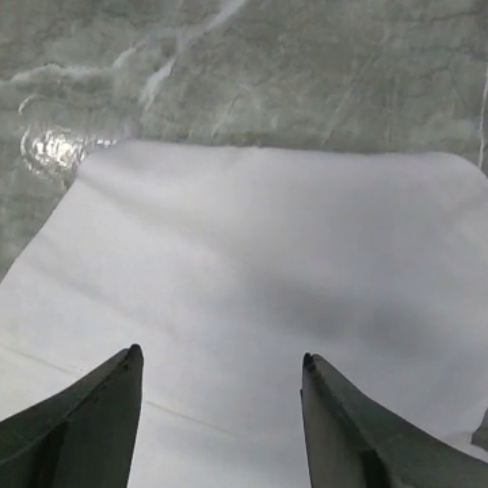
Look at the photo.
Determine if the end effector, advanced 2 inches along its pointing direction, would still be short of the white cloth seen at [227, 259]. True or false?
true
